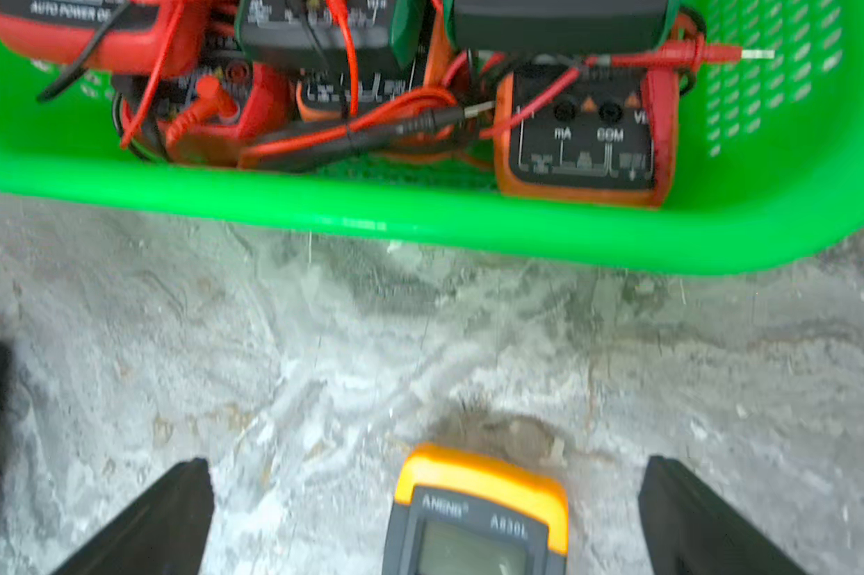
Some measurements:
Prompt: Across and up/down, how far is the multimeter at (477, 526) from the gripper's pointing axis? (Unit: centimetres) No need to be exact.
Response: Right 2 cm and down 9 cm.

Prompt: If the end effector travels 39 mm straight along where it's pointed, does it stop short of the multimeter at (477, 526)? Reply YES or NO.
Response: YES.

